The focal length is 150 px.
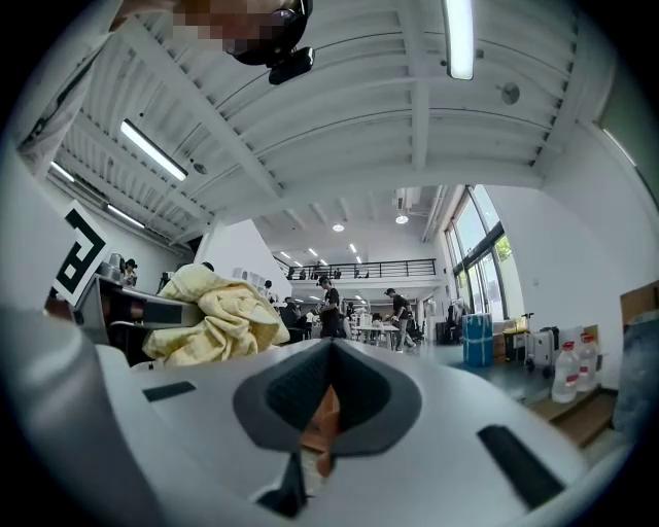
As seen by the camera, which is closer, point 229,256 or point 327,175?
point 327,175

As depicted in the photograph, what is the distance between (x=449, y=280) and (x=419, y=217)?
299.5cm

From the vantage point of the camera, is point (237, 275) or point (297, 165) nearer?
point (297, 165)

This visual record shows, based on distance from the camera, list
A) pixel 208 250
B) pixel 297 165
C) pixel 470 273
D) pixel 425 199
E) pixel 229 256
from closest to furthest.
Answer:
pixel 297 165
pixel 208 250
pixel 229 256
pixel 470 273
pixel 425 199

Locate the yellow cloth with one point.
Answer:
[216,315]

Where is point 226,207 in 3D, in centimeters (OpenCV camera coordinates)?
(-199.4, -104.6, 245.2)

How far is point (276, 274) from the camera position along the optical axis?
5238mm

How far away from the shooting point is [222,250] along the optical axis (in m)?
3.223

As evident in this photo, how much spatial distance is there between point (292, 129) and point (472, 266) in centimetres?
540.8

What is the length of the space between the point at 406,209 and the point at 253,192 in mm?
5434

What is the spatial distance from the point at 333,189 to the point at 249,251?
3399 millimetres

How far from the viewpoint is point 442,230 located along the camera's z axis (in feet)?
17.913

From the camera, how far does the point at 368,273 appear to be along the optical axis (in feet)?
20.511

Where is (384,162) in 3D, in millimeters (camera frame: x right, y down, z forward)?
(602, -1201, 1594)

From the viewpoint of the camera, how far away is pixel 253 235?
4.283 m

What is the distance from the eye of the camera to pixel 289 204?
80.75 inches

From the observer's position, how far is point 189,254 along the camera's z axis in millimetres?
3590

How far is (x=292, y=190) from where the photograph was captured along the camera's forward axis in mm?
2003
